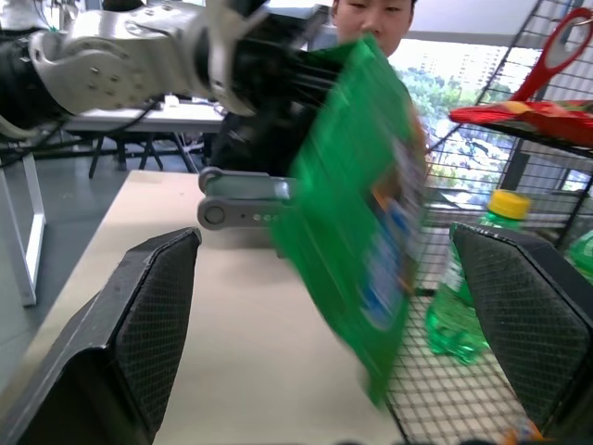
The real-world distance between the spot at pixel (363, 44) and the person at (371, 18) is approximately 57.7 centimeters.
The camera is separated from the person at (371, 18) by 64.3 centimeters.
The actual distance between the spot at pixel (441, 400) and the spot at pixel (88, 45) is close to 36.5 centimeters.
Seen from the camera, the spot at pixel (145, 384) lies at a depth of 6.6 centimeters.
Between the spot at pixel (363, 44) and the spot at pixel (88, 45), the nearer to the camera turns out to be the spot at pixel (363, 44).
